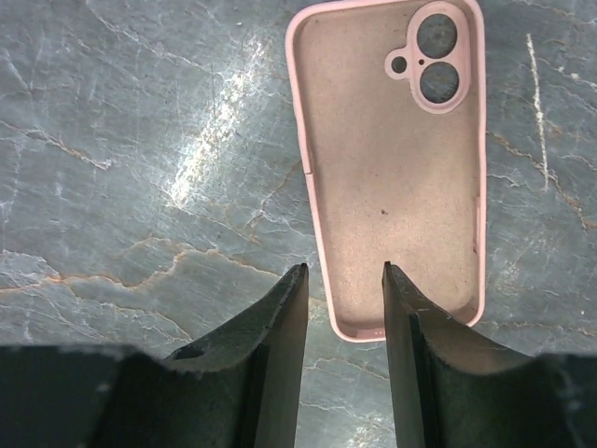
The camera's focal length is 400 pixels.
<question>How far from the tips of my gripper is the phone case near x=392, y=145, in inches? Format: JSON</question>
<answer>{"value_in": 2.5}</answer>
